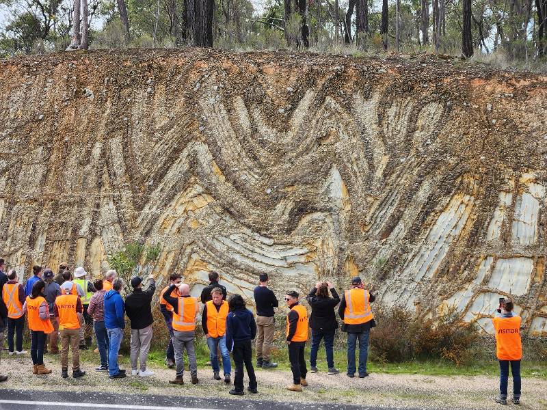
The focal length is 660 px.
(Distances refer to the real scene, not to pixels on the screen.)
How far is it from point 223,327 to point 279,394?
1488 millimetres

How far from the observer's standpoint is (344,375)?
1177cm

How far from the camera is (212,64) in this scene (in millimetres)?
18484

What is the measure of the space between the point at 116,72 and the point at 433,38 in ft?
69.0

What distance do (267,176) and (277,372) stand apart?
6.19 m

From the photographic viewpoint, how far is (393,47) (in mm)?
25391

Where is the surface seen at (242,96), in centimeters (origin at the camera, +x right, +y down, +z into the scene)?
(-85, -294, 1792)

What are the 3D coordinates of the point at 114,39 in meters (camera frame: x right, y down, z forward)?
(-5.17, -5.39, 21.44)

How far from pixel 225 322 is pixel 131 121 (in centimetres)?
865

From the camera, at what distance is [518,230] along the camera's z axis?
1566cm

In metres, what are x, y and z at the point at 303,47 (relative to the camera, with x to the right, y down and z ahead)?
(0.91, -4.85, 20.28)

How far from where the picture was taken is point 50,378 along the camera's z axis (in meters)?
11.0

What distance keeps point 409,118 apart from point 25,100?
419 inches

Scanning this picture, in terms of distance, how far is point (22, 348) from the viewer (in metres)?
13.4

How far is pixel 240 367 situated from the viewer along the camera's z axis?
33.5ft

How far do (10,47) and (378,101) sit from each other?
23396mm

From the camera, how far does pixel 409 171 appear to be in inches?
650

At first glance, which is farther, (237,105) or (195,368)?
(237,105)

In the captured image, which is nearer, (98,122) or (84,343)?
(84,343)

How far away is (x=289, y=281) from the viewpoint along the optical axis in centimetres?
1576

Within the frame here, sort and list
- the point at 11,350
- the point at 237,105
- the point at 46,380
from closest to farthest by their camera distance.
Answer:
1. the point at 46,380
2. the point at 11,350
3. the point at 237,105

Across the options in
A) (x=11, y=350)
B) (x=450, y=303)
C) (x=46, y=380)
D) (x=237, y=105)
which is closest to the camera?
(x=46, y=380)

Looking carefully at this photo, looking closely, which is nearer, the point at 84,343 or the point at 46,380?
the point at 46,380
